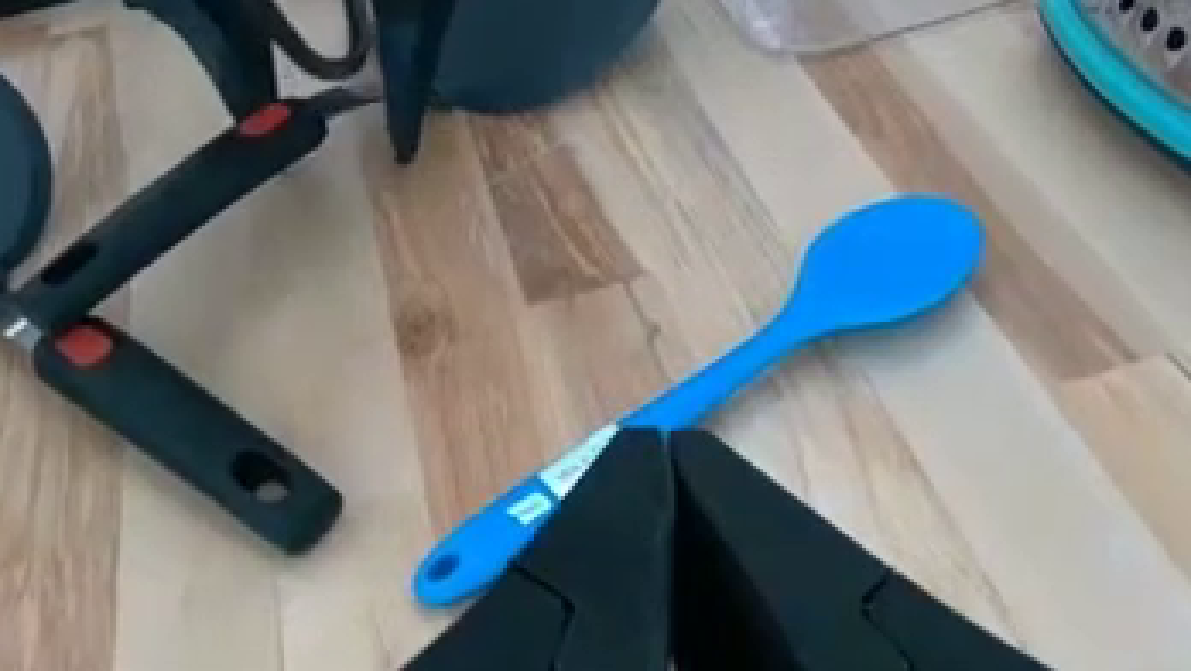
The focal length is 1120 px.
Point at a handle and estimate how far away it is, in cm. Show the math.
Location: (124, 385)
Endpoints: (164, 463), (211, 396)
Span in the image = √((211 − 164)² + (463 − 396)²) = 82 px
Real span ≈ 2.2 cm
Distance = focal length × real span ÷ span in the image = 1120 × 2.2 ÷ 82 = 30.0 cm
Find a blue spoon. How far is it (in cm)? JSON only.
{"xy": [891, 261], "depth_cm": 33.7}
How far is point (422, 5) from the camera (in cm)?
38.4
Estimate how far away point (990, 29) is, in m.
0.44
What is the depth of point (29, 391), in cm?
35.8
